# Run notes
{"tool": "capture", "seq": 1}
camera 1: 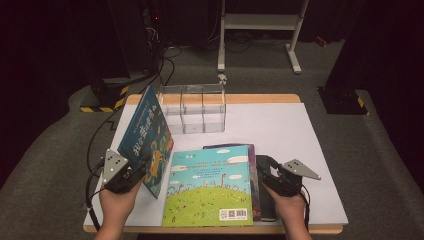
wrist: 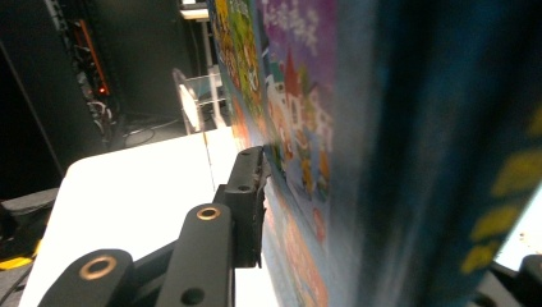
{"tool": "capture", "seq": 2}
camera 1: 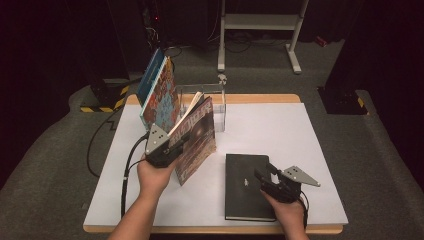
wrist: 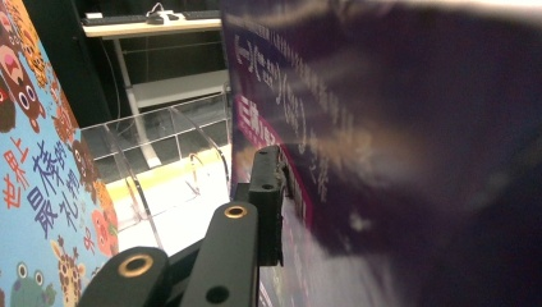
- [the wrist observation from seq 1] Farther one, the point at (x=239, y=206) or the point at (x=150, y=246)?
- the point at (x=150, y=246)
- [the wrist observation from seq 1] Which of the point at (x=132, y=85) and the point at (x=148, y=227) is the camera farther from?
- the point at (x=132, y=85)
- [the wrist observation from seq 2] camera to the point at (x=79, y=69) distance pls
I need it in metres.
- 1.33 m
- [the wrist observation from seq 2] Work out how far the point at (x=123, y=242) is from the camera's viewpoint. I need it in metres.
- 0.32 m
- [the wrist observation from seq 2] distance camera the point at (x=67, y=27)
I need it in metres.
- 1.27 m
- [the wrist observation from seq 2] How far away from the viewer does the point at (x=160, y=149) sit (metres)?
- 0.37 m
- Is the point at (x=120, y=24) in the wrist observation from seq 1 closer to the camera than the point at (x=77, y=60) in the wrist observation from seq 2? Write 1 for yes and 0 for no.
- 0
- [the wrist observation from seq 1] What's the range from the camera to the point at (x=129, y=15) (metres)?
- 1.54 m
